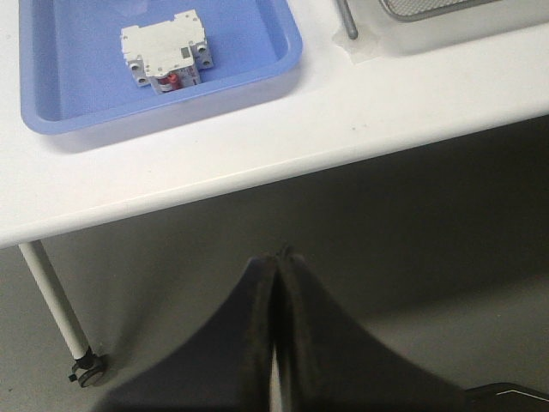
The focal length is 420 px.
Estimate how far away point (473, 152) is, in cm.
114.5
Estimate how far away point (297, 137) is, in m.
0.38
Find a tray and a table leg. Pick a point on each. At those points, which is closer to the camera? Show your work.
Tray: at (283, 60), depth ≈ 37.9 cm
Table leg: at (54, 310), depth ≈ 92.2 cm
Depths: 37.9 < 92.2
Answer: tray
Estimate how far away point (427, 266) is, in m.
1.06
